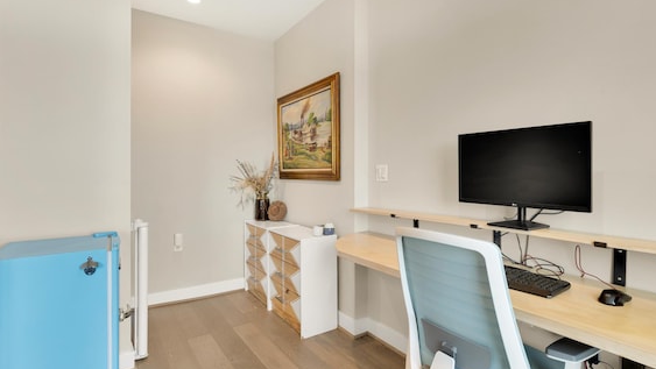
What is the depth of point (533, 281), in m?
1.38
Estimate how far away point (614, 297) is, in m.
1.22
